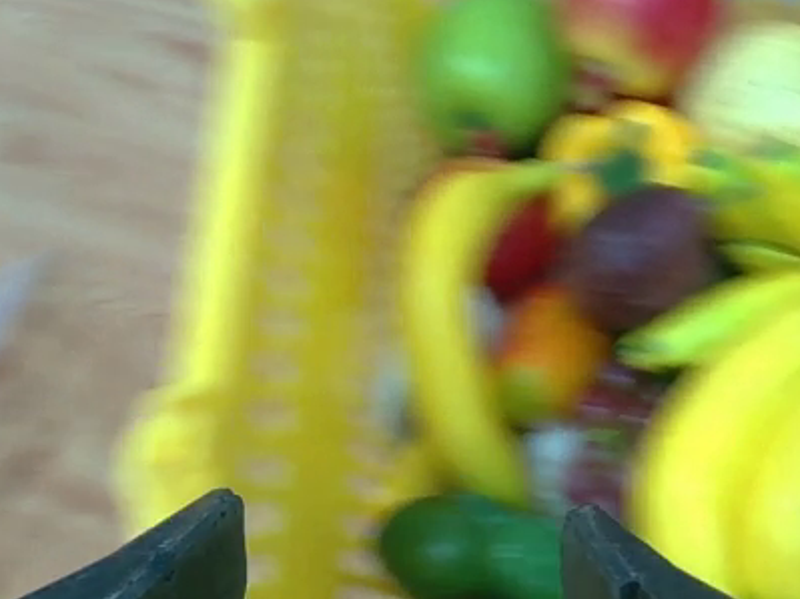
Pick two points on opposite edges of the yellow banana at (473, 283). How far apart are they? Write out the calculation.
Actual span ≈ 13.4 cm
Opposite edges: (454, 477), (486, 164)
Span in pixels = √((486 − 454)² + (477 − 164)²) = 315 px
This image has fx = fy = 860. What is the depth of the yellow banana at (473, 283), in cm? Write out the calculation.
Depth = focal length × actual span ÷ span in pixels = 860 × 13.4 ÷ 315 = 36.6 cm
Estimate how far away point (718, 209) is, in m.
0.341
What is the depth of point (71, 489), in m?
0.489
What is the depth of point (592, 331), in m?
0.363
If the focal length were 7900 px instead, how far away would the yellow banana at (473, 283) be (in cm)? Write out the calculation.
Depth = focal length × actual span ÷ span in pixels = 7900 × 13.4 ÷ 315 = 336.1 cm
